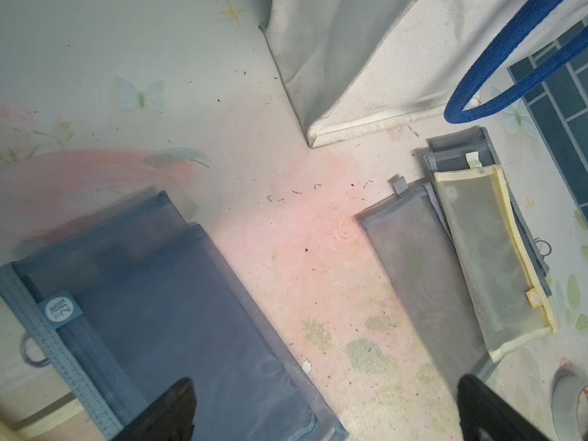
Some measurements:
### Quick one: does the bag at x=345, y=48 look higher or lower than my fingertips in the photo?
higher

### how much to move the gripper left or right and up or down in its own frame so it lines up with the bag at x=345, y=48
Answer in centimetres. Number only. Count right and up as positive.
(1.7, 11.5)

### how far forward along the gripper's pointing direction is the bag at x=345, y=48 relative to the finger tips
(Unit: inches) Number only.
8.7

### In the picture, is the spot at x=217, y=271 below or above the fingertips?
above

